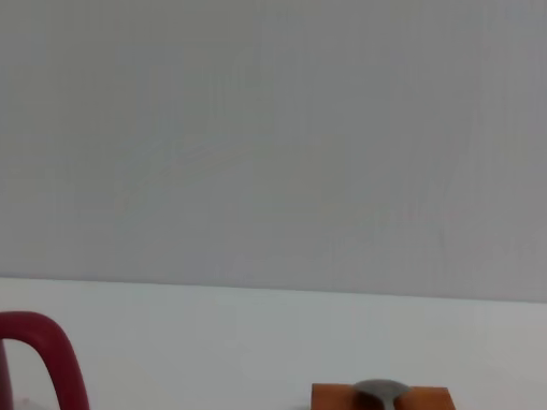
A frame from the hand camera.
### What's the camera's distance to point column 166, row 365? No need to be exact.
36 cm.

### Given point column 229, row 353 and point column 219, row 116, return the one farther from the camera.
Point column 219, row 116.

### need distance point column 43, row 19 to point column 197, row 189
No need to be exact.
16 cm.

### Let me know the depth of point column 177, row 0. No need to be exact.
43 cm.

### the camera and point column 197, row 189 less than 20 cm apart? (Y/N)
N.

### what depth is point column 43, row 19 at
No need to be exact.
45 cm.

